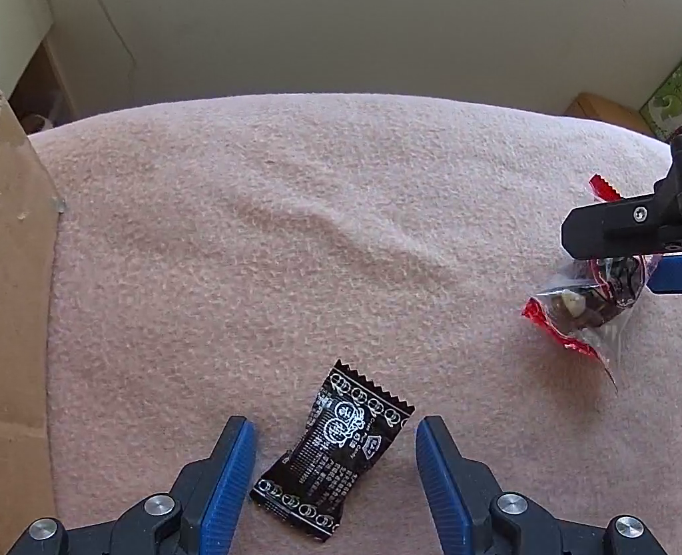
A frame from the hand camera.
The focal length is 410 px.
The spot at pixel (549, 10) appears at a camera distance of 509 millimeters.
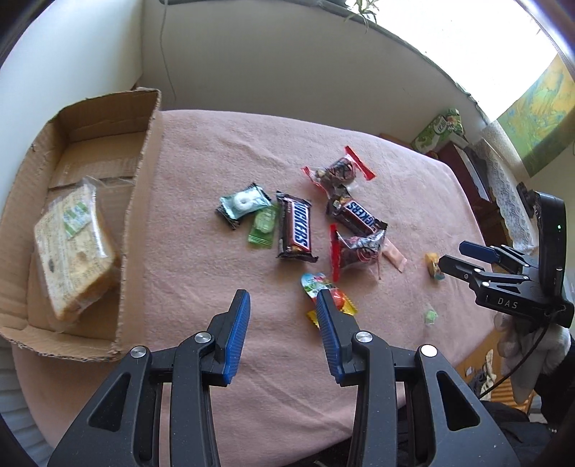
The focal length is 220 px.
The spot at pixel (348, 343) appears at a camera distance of 73 millimeters.
